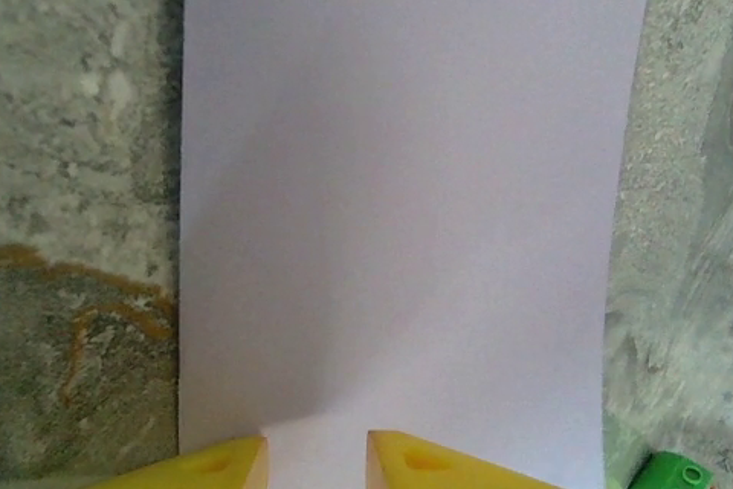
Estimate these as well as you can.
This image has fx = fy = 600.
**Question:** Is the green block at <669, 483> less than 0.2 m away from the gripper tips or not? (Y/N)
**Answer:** N.

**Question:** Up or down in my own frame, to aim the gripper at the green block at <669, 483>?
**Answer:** down

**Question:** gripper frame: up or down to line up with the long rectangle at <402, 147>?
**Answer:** up

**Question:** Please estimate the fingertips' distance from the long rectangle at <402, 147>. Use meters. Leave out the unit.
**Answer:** 0.05

